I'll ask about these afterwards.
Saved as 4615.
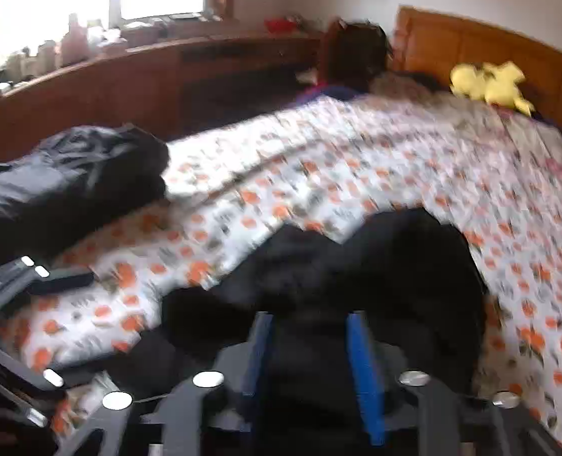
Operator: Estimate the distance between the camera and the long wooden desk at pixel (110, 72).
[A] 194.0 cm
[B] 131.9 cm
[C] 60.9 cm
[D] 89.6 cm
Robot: [D] 89.6 cm
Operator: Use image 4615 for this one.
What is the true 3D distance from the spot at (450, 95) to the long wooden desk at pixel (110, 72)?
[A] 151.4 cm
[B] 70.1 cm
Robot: [A] 151.4 cm
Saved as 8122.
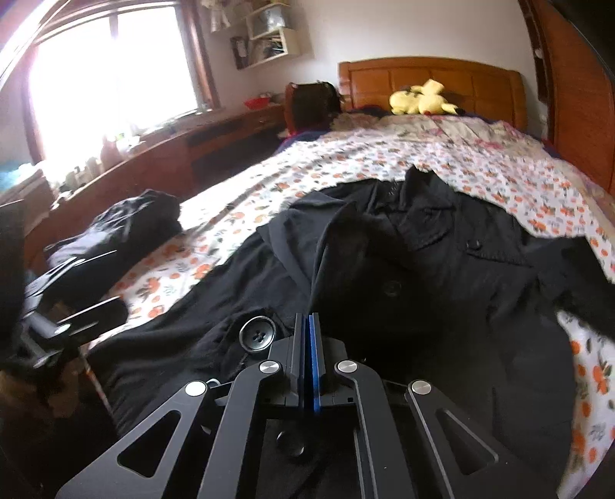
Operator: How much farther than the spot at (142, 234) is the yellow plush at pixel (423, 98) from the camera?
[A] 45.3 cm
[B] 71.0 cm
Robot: [B] 71.0 cm
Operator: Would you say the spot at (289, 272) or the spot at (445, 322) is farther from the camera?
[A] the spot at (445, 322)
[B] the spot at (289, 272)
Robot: [B] the spot at (289, 272)
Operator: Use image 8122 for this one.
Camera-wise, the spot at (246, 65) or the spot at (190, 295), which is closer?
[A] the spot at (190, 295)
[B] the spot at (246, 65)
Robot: [A] the spot at (190, 295)
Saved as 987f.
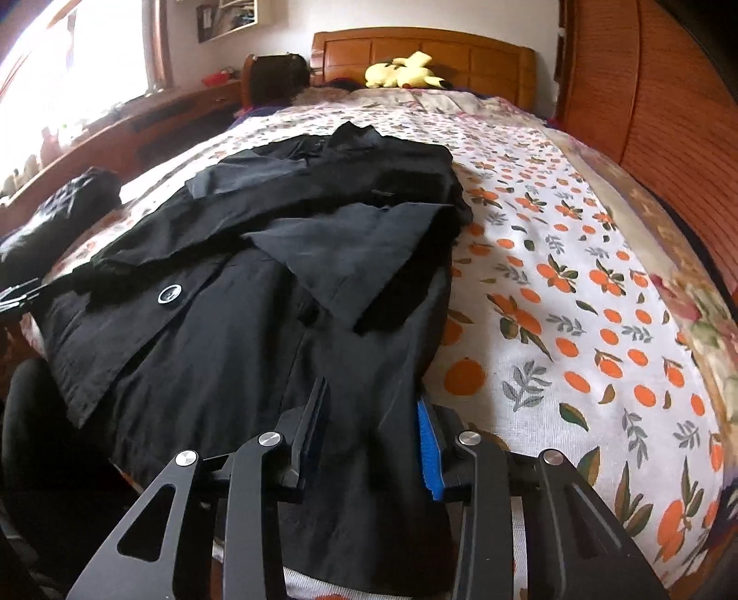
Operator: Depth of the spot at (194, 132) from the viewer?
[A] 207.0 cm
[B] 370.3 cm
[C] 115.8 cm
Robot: [C] 115.8 cm
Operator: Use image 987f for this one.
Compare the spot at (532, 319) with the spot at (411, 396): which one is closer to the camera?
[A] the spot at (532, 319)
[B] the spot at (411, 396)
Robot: [B] the spot at (411, 396)
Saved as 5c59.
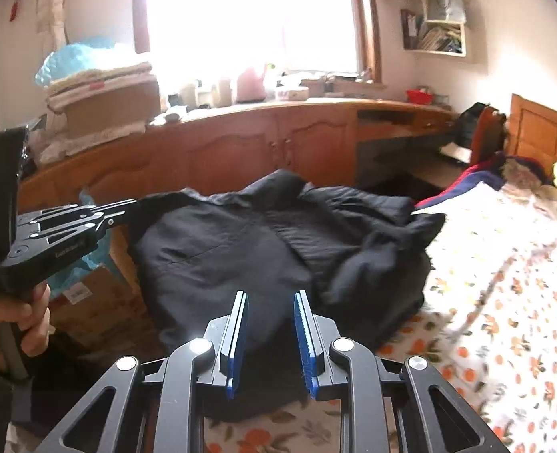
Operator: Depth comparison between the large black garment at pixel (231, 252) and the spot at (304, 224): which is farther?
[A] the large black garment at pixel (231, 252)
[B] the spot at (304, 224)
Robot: [B] the spot at (304, 224)
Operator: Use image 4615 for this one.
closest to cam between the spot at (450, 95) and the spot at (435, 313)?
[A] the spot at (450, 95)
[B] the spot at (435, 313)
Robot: [B] the spot at (435, 313)
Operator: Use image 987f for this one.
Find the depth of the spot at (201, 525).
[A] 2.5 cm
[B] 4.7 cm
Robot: [B] 4.7 cm
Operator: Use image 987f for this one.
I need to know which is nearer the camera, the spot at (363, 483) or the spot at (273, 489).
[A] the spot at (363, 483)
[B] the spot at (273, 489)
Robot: [B] the spot at (273, 489)
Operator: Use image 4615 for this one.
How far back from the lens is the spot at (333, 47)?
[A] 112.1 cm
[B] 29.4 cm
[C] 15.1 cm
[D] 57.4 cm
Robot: [A] 112.1 cm
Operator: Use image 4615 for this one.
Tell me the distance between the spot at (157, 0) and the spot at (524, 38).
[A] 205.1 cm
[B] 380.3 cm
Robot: [A] 205.1 cm
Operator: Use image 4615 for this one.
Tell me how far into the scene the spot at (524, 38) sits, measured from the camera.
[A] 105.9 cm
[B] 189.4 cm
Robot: [A] 105.9 cm
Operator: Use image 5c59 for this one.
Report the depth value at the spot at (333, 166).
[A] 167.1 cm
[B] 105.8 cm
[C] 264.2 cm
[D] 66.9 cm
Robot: [B] 105.8 cm
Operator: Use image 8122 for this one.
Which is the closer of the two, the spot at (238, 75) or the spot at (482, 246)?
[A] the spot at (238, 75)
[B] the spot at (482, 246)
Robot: [B] the spot at (482, 246)
